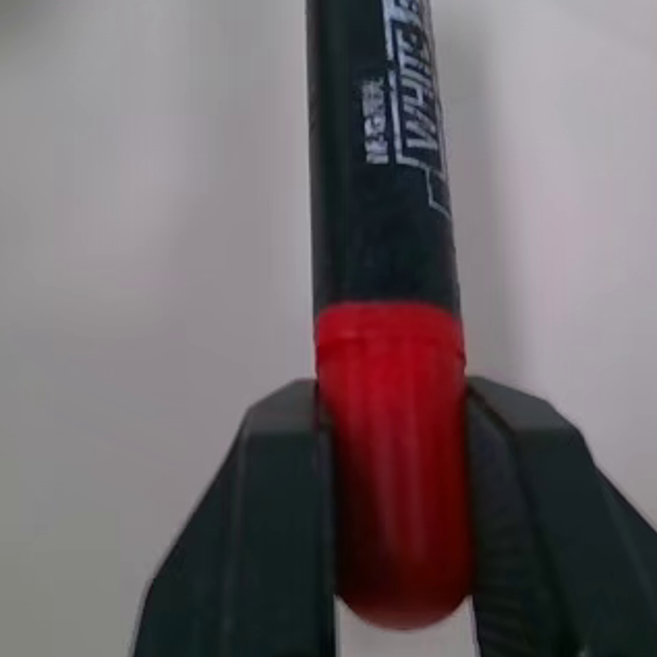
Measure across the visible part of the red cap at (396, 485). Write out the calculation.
Real span ≈ 3.4 cm
Edge pixels: (386, 303), (404, 628)
Span in the image = √((404 − 386)² + (628 − 303)²) = 325 px
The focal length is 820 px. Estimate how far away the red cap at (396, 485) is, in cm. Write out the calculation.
Distance from the camera = focal length × real span ÷ span in the image = 820 × 3.4 ÷ 325 = 8.6 cm
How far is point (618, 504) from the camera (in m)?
0.07
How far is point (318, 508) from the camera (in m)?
0.07
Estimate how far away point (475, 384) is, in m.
0.09
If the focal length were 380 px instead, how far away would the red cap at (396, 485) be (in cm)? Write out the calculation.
Distance from the camera = focal length × real span ÷ span in the image = 380 × 3.4 ÷ 325 = 4.0 cm
